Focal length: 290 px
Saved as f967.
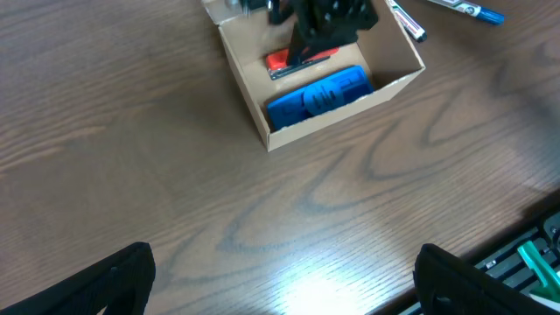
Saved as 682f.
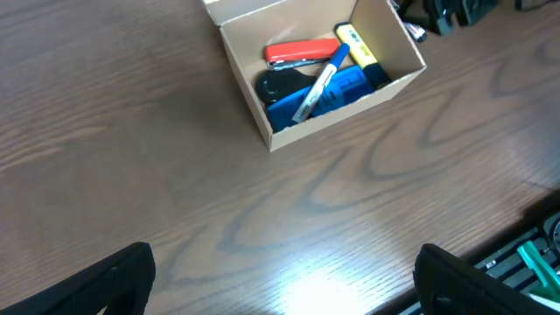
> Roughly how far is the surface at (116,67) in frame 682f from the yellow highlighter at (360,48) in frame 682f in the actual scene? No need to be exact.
around 34 cm
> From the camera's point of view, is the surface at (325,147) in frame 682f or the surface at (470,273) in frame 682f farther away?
the surface at (325,147) in frame 682f
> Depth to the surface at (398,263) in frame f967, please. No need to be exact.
around 37 cm
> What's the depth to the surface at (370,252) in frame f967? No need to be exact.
around 37 cm
